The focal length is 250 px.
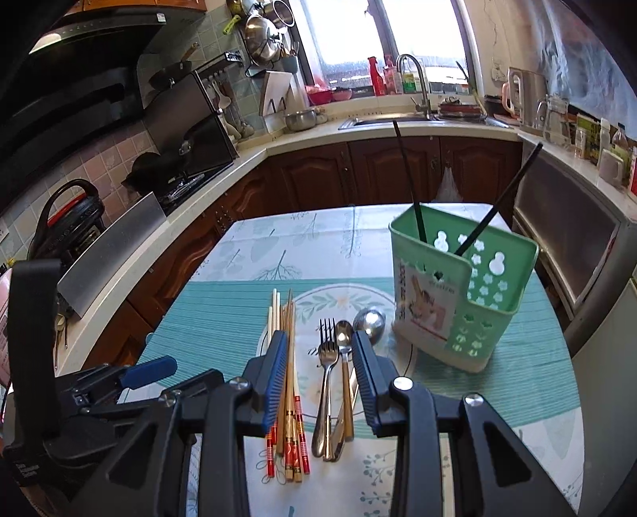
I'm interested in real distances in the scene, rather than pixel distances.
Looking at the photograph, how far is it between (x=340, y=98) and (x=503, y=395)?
1.51 meters

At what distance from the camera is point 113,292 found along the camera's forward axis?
0.35 metres

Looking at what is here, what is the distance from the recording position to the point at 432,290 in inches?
7.59

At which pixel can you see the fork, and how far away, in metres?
(327, 353), 0.275 metres

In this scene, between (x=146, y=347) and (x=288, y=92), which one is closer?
(x=146, y=347)

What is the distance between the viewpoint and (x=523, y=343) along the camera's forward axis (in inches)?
8.35

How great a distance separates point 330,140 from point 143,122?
922mm

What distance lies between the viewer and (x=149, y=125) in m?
0.78

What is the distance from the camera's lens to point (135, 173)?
23.49 inches

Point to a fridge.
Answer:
(589, 254)

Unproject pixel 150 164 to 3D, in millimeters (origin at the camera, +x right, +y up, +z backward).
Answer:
(-565, 372, -611)

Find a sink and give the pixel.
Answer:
(390,117)

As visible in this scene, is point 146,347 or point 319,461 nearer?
point 319,461

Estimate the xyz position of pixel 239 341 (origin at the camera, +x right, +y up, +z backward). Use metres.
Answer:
(-0.114, -0.095, -0.326)

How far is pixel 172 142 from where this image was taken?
837mm

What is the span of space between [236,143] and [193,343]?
3.395ft

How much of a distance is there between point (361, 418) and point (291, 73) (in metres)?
1.45

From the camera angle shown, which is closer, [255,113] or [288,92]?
[255,113]

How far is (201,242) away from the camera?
0.63 m

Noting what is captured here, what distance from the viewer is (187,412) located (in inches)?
2.54
